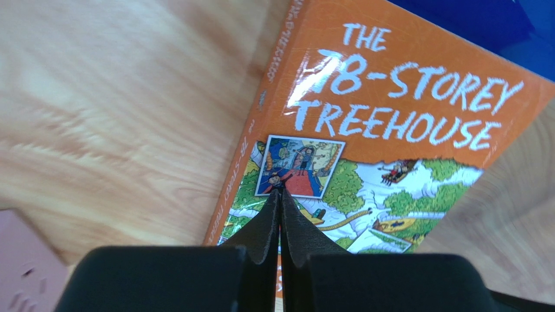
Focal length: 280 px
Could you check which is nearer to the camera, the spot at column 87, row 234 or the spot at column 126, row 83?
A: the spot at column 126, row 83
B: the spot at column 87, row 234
A: the spot at column 126, row 83
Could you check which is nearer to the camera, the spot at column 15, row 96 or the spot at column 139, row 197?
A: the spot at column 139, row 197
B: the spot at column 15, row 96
B: the spot at column 15, row 96
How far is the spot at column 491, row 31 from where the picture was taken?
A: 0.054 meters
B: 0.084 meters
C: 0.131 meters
C: 0.131 meters
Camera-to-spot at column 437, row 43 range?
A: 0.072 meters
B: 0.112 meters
B: 0.112 meters
